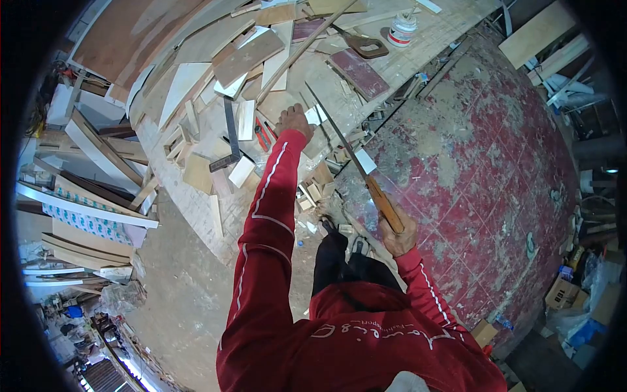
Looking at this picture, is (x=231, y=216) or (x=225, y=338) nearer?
(x=225, y=338)

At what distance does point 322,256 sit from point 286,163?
48.6 cm

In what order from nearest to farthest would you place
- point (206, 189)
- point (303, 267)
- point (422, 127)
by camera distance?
point (206, 189), point (422, 127), point (303, 267)

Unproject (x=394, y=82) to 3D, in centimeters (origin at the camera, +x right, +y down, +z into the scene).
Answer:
(22.1, -37.7, 52.3)

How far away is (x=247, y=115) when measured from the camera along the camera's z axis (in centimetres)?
53.6

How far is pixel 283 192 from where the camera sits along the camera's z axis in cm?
36.9

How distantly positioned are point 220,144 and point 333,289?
22.50 inches

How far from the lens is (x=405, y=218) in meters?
0.370

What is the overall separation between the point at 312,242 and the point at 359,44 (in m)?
1.172

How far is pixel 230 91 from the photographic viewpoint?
20.33 inches

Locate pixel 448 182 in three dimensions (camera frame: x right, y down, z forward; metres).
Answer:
(0.801, -0.134, 1.114)

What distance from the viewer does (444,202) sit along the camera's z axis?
112.3cm

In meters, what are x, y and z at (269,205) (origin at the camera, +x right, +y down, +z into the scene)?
(-0.097, 0.004, 0.345)

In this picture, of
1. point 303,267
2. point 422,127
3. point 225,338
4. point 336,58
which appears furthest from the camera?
point 303,267

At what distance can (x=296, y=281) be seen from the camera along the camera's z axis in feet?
4.343

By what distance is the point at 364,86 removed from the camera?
1.654 feet

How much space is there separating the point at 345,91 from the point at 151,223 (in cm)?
210.5

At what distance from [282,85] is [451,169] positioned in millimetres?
1128

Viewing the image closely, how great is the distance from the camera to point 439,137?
110.2 cm

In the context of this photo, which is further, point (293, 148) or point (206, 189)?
point (206, 189)

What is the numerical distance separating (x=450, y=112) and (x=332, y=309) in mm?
1378

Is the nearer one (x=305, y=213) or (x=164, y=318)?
(x=305, y=213)

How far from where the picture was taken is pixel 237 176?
0.546 m
